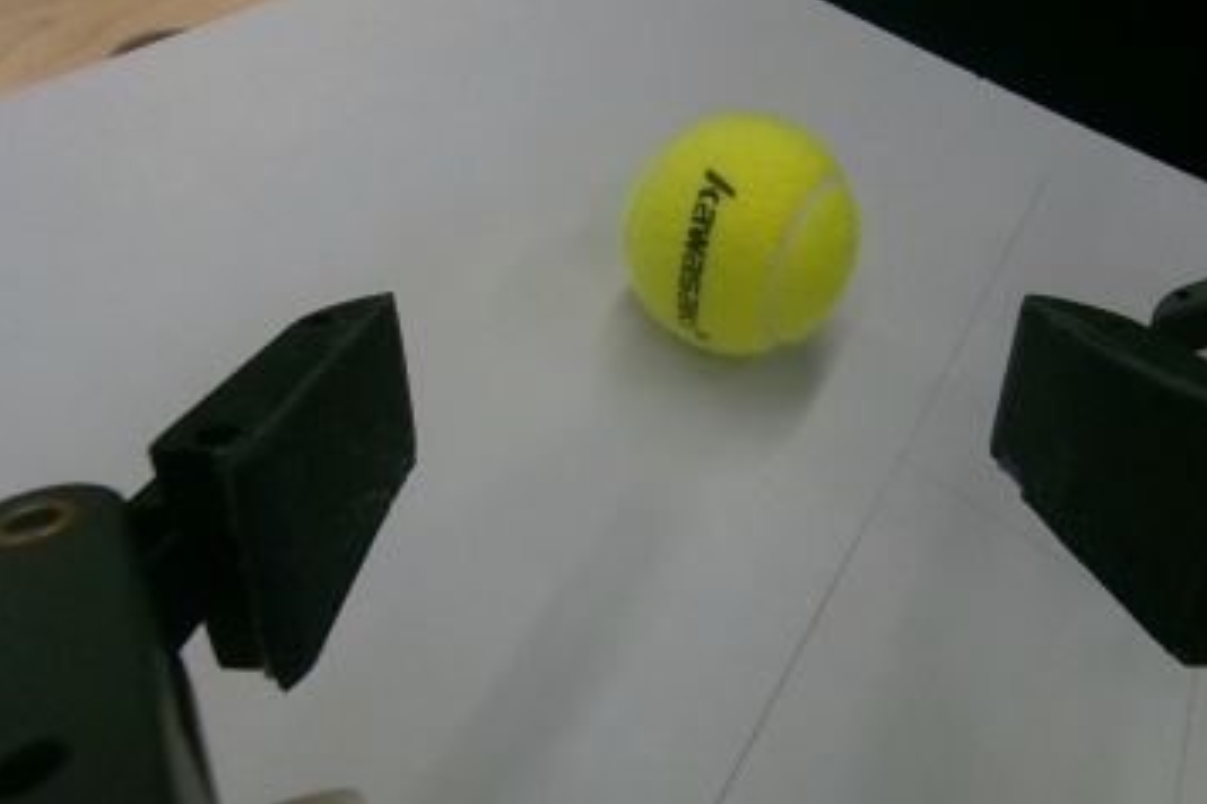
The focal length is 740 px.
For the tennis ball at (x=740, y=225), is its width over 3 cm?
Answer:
Yes.
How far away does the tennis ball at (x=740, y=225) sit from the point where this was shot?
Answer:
181 mm.
